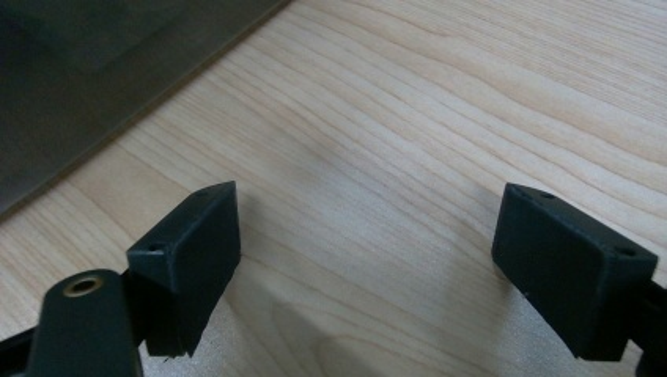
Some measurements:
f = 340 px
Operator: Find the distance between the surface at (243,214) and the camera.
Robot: I'd say 0.108 metres.
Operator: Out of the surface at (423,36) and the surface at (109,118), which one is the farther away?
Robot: The surface at (423,36), it's more distant.
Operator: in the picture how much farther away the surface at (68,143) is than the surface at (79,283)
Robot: About 0.054 metres.
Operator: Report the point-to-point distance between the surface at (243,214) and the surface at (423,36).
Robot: Somewhere around 0.108 metres.
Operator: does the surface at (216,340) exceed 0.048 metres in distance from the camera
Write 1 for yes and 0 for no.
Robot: 1
